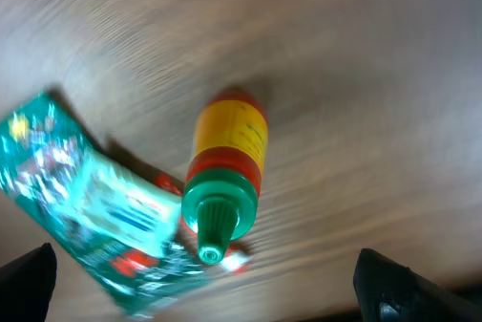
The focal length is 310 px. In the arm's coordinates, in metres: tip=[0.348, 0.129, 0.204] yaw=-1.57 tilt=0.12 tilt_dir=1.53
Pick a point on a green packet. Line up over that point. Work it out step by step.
Green packet: pixel (84, 197)
Where the gripper would land: (228, 126)
Offset right in the image ~ -0.147 m
Offset up in the image ~ -0.104 m
Image right, in the arm's axes = (cos(yaw), sin(yaw)) = (cos(-1.57), sin(-1.57)) = (0.001, -1.000)
Image up, in the arm's axes = (-sin(yaw), cos(yaw)) = (1.000, 0.001)
Move = offset right * image right + offset up * image up = -0.147 * (0.001, -1.000) + (-0.104) * (1.000, 0.001) = (-0.104, 0.147) m
New position = tip + move = (0.348, 0.129) + (-0.104, 0.147) = (0.244, 0.276) m
Length of the move = sqrt((-0.104)**2 + 0.147**2) = 0.180 m
Lined up before moving (within 0.02 m)? 0.180 >= 0.02, so no
